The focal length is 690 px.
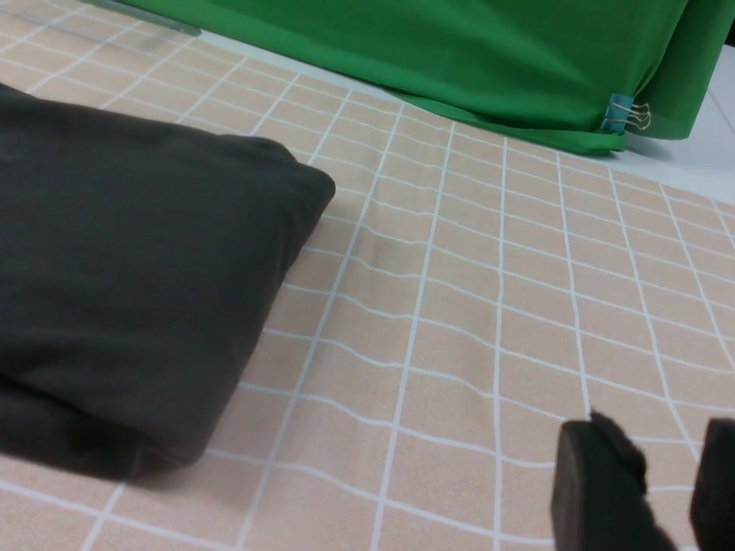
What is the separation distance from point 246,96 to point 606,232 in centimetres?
29.2

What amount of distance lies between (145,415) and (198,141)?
0.192 meters

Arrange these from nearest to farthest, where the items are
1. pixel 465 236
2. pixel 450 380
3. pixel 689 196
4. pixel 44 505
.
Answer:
1. pixel 44 505
2. pixel 450 380
3. pixel 465 236
4. pixel 689 196

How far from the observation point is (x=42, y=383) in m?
0.248

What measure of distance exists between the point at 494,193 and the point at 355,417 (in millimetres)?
263

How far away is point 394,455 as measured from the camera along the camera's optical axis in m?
0.286

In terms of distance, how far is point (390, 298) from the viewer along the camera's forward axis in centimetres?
37.5

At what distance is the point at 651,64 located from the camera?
592mm

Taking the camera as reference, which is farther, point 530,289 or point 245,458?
point 530,289

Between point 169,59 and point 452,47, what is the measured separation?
23.7 cm

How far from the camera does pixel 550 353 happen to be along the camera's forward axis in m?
0.367

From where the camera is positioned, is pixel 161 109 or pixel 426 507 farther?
pixel 161 109

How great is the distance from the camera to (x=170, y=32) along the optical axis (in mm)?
616

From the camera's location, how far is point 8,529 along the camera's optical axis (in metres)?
0.227

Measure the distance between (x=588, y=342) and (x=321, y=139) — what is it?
0.248 m

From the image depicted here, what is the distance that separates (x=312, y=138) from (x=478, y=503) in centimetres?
31.9

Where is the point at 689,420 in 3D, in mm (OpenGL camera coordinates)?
(162, -73, -343)

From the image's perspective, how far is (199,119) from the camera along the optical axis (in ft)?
1.626

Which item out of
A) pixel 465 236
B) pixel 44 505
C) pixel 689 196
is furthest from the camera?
pixel 689 196

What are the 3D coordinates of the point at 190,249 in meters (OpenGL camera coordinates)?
(-0.078, 0.011, -0.309)

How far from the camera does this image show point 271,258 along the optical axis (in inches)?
13.01

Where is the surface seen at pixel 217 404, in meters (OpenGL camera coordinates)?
(-0.056, -0.048, -0.262)

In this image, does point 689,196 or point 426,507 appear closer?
point 426,507
